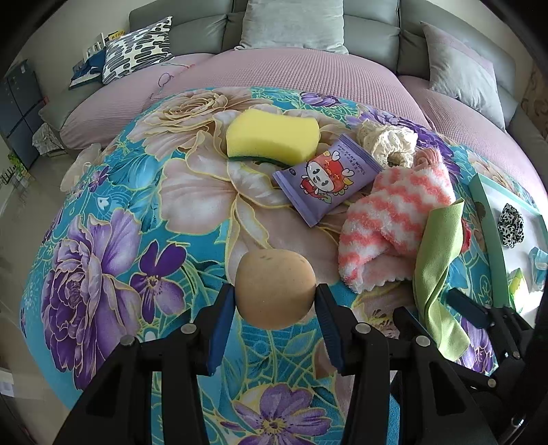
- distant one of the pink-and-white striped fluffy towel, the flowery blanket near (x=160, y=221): the flowery blanket
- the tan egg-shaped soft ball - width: 44 mm
